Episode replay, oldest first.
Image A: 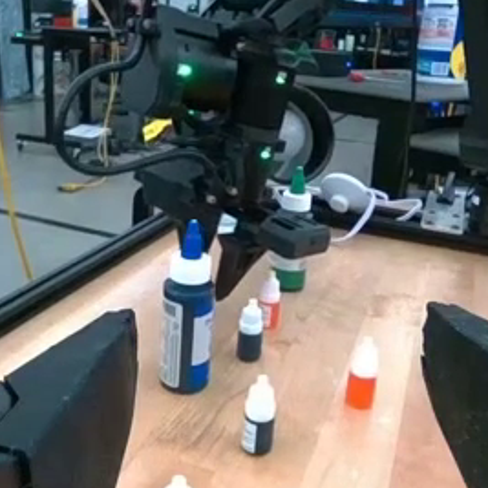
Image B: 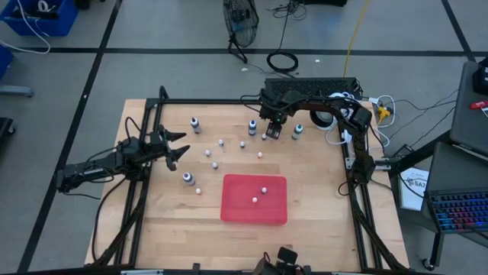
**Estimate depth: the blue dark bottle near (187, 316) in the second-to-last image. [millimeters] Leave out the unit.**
384

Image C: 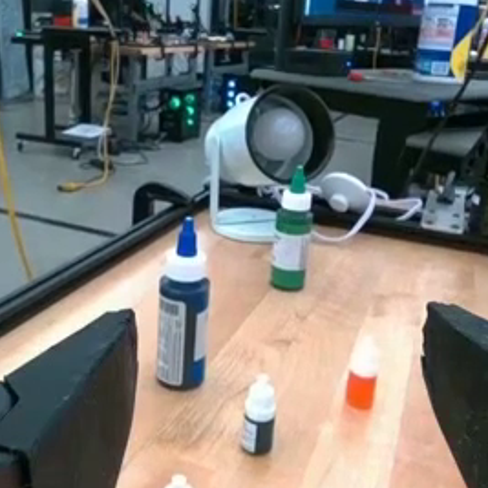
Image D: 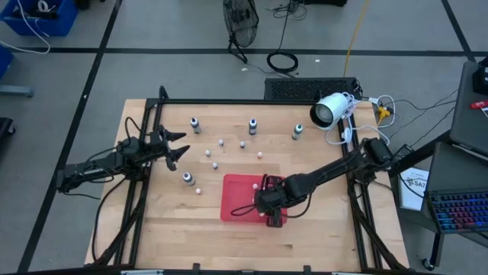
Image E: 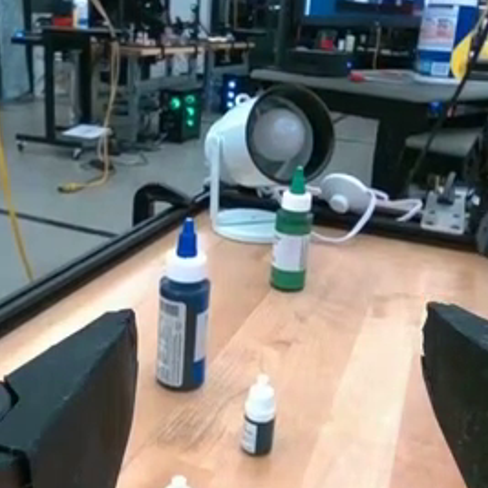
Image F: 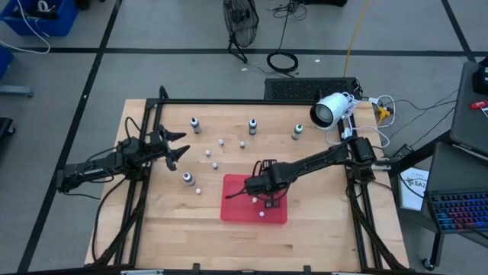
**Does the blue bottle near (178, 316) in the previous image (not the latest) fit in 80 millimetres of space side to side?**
Yep.

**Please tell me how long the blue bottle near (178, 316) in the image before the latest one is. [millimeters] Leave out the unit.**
116

